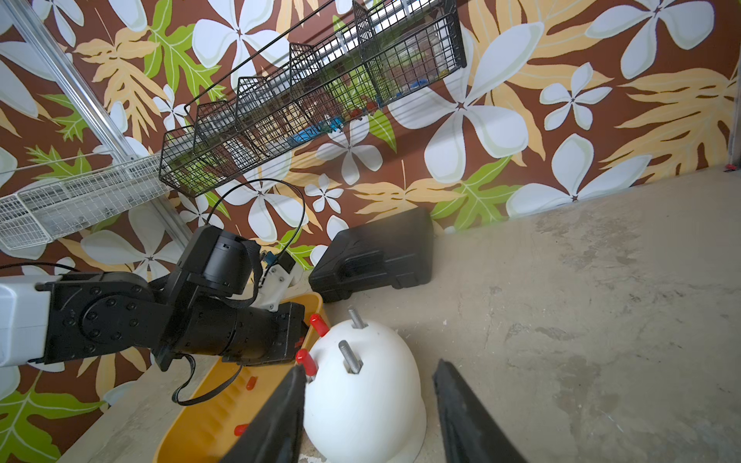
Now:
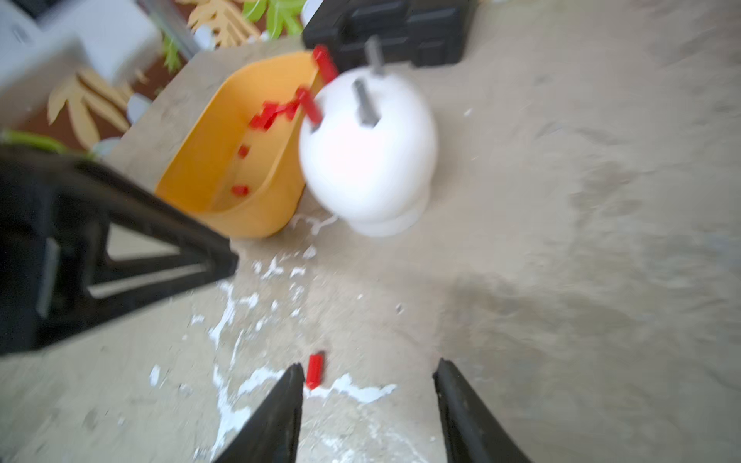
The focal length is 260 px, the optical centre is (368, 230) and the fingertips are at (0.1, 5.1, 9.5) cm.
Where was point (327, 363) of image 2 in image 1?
out of view
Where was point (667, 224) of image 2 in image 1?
[652, 418]
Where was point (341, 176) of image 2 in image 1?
[335, 421]
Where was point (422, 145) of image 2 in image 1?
[403, 380]
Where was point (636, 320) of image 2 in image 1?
out of view
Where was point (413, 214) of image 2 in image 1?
[411, 449]
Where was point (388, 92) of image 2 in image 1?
[367, 340]
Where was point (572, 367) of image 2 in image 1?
out of view
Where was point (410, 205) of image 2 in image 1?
[404, 440]
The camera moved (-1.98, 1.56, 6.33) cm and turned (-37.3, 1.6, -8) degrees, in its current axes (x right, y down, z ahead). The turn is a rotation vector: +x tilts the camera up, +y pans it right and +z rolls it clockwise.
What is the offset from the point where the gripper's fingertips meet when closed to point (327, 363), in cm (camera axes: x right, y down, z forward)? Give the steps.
In image 1: out of view, so can't triangulate
Depth ≈ 21.9 cm
Right of the camera ≈ -3.5 cm
Down from the camera ≈ 10.4 cm
From the fingertips = (right, down, depth) − fingertips = (-3.5, 10.4, 21.9) − (0.1, 5.1, 9.5) = (-3.6, 5.3, 12.4) cm
Between the fingers? no
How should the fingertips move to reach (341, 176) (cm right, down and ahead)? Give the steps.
In image 1: (335, 421)
Lens distortion: small, but non-square pixels can throw off triangulation
Depth ≈ 18.3 cm
Right of the camera ≈ -1.9 cm
Down from the camera ≈ -3.6 cm
From the fingertips = (right, down, depth) − fingertips = (-1.9, -3.6, 18.3) − (0.1, 5.1, 9.5) = (-2.0, -8.7, 8.8) cm
Between the fingers? no
